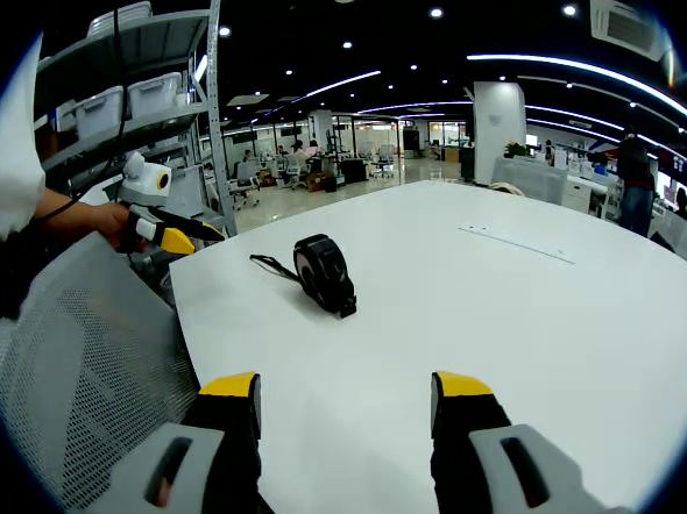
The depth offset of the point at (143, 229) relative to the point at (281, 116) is -4.81 m.
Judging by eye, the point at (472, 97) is 4.13 m from the camera.
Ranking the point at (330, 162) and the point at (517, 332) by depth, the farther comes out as the point at (330, 162).
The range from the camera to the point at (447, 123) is 4.92 m.
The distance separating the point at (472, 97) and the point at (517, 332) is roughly 6.00 m.
